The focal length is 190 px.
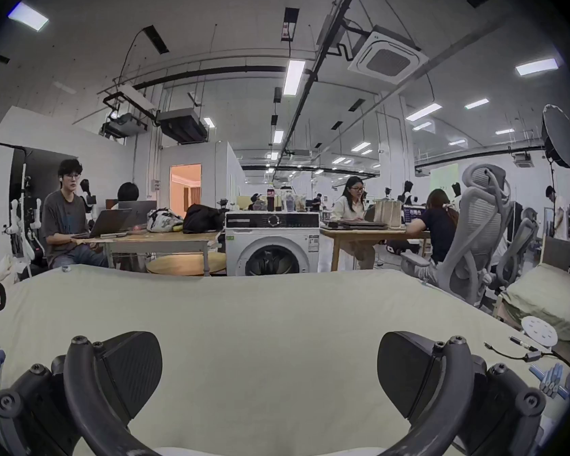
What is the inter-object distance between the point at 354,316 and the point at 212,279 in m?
0.591

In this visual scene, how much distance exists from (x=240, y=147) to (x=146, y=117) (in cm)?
392.1

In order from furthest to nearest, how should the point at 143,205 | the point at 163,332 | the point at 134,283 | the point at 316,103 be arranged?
the point at 316,103, the point at 143,205, the point at 134,283, the point at 163,332

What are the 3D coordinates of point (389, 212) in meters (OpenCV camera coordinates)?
(0.764, -0.121, 1.285)

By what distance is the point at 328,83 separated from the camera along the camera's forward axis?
5011 millimetres

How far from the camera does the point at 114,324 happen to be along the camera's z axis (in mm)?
331

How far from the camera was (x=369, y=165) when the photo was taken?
7476mm

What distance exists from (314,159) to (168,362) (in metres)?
8.413

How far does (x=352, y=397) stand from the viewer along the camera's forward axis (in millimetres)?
219

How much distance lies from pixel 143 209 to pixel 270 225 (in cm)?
94.1

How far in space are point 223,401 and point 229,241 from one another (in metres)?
0.964

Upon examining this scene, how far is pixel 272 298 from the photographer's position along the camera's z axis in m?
0.617

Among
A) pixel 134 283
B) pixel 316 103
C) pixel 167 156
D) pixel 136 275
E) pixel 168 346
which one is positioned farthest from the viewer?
pixel 316 103

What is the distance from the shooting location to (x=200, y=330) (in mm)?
398

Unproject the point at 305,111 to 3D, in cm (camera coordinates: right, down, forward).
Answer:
(87.8, -457.4, 671.2)

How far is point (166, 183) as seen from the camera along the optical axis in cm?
529.5

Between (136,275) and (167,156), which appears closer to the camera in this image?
(136,275)

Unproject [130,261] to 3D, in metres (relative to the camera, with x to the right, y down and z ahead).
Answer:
(-1.322, 0.276, 1.286)

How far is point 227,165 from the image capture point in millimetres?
5748

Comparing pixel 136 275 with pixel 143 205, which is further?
pixel 143 205

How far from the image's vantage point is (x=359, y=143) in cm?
698.4

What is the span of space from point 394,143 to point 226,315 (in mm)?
6831

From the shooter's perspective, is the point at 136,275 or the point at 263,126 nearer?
the point at 136,275
